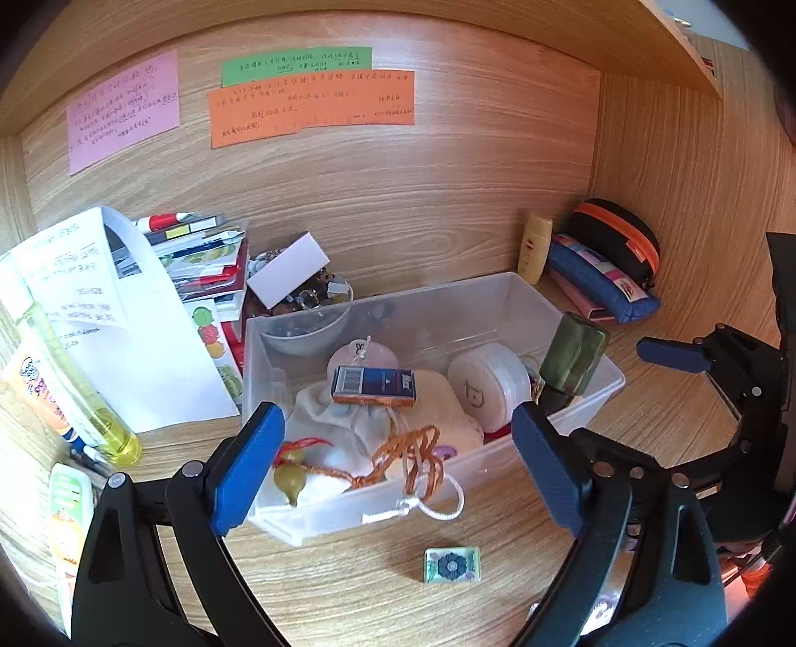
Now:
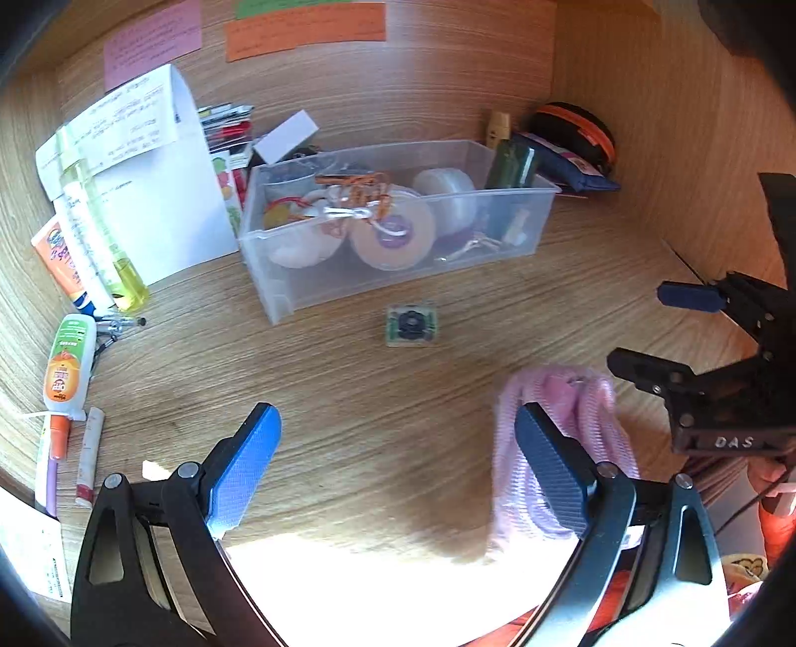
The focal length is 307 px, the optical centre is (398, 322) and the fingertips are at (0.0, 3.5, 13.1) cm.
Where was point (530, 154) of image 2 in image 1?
[602, 340]
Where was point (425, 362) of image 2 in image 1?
[464, 597]
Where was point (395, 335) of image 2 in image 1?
[434, 577]
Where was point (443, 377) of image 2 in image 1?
[481, 610]
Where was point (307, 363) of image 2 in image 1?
[341, 598]
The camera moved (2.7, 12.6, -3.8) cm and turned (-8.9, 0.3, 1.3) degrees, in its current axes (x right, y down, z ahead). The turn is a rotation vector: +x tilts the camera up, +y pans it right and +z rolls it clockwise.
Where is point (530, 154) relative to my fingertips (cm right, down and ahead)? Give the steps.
Match in image 1: (602, 340)
Lens distortion: too large to triangulate
Depth ≈ 22.0 cm
Right of the camera ≈ 11.5 cm
Down from the camera ≈ -14.7 cm
From the fingertips = (right, down, depth) − fingertips = (11.5, -14.7, 22.0) − (0.0, 3.5, 13.1) = (11.5, -18.2, 8.9) cm
If I closed now, would that point be between the fingertips? no
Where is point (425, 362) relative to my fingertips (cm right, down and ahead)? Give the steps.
Match in image 1: (464, 597)
Lens distortion: too large to triangulate
Depth ≈ 19.5 cm
Right of the camera = (x − centre x) × depth / focal length = (425 − 398) × 19.5 / 307 = 1.7 cm
Down from the camera = (y − centre y) × depth / focal length = (362 − 322) × 19.5 / 307 = 2.5 cm
From the fingertips = (right, down, depth) − fingertips = (1.7, 2.5, 19.5) − (0.0, 3.5, 13.1) = (1.7, -1.0, 6.4) cm
If I closed now, would that point be between the fingertips? no
